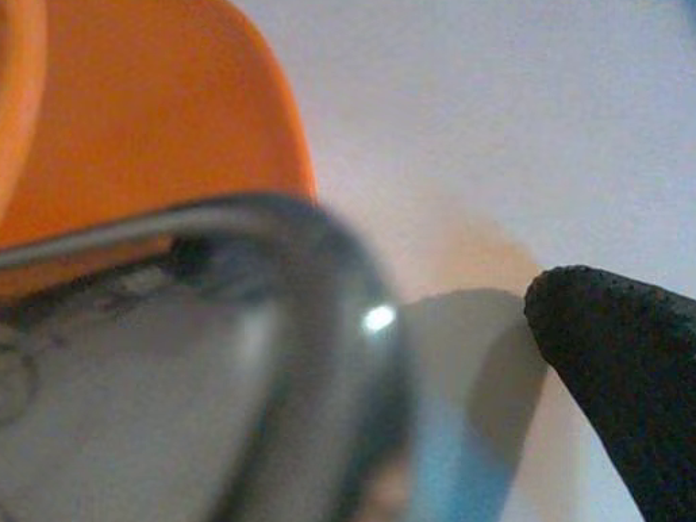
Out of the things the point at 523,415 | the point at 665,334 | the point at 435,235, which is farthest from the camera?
the point at 435,235

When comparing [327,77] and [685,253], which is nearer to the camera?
[685,253]

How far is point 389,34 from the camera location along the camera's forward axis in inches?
6.77

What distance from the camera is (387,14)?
0.585 feet

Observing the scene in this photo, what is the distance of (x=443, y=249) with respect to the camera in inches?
4.97

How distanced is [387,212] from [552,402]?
0.054 metres

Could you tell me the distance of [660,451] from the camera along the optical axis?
6.8 centimetres

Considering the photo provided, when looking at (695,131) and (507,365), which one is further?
(695,131)

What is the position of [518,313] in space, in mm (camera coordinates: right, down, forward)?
(36, 11, 118)

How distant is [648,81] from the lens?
0.544 feet

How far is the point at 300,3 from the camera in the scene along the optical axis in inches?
7.04

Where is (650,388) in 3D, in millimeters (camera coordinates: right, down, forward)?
(38, 16, 70)

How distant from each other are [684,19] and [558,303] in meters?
0.151

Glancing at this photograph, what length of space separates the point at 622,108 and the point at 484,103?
0.131 ft

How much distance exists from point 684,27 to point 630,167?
0.077 meters

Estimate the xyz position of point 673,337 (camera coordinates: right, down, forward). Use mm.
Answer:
(40, 9, 68)

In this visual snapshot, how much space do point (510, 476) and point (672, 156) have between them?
0.331 ft

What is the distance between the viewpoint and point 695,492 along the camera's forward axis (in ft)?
0.206

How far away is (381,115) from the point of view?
0.150 m

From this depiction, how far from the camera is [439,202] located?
5.29 inches

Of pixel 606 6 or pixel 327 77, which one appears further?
pixel 606 6

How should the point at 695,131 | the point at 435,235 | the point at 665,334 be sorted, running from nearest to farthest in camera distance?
the point at 665,334 < the point at 435,235 < the point at 695,131

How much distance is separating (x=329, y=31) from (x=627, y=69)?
0.093 m
